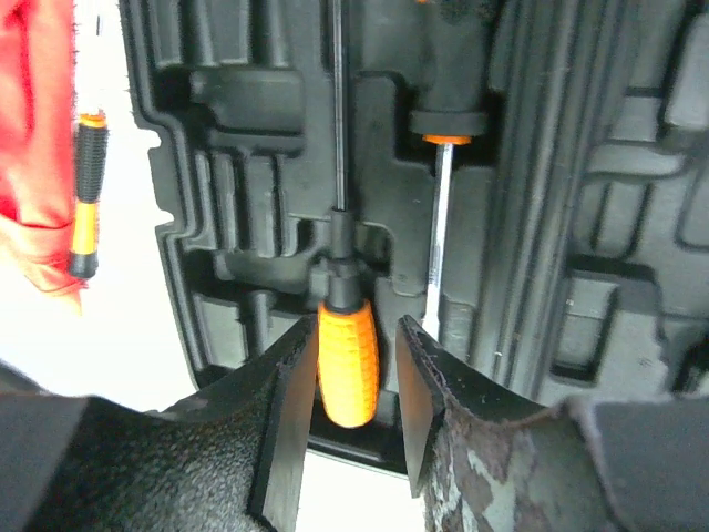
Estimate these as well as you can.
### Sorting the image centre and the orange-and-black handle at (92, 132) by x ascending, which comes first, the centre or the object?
the object

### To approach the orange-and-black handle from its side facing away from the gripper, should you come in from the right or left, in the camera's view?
left

